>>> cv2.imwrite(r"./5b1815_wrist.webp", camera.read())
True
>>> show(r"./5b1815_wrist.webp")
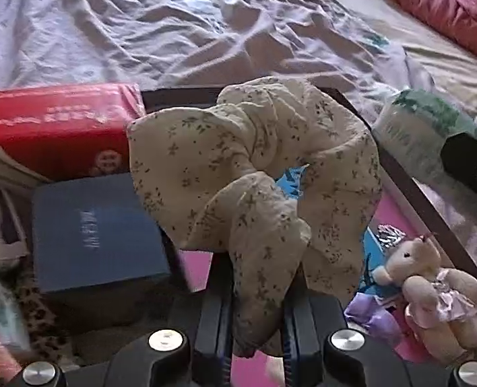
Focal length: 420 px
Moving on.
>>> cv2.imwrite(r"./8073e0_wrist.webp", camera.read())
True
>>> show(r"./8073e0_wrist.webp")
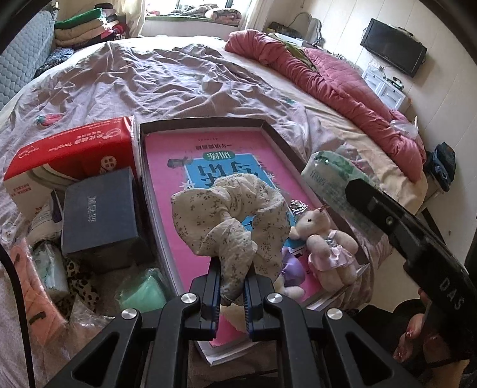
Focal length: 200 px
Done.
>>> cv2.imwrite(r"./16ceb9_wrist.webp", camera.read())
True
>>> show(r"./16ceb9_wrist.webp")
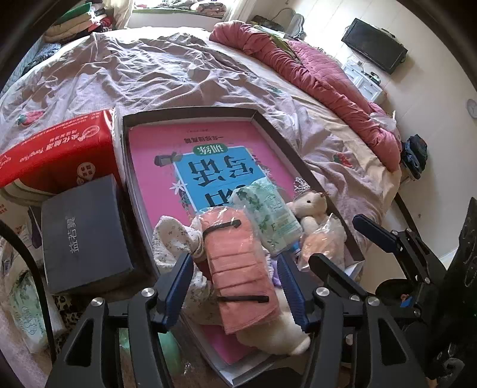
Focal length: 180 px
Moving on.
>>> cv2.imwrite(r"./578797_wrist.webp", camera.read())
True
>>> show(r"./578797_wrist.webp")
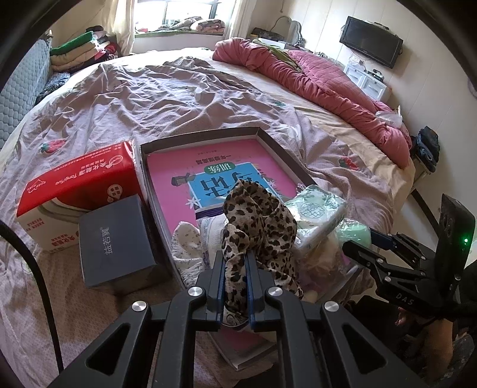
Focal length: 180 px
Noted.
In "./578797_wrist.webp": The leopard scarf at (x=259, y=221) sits 13.1 cm from the camera.
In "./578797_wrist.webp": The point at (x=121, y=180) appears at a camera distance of 14.9 cm.
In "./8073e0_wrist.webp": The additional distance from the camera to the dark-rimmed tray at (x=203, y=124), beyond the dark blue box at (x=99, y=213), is 17.2 cm.
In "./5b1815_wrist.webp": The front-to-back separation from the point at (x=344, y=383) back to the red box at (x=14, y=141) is 15.2 cm.
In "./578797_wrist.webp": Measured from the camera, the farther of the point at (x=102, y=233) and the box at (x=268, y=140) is the box at (x=268, y=140).
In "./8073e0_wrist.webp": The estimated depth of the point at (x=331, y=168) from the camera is 12.2 cm.
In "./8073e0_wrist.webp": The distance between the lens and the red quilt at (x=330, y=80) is 71.1 cm.
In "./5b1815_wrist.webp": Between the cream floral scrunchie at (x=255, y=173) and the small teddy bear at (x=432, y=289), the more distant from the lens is the small teddy bear.
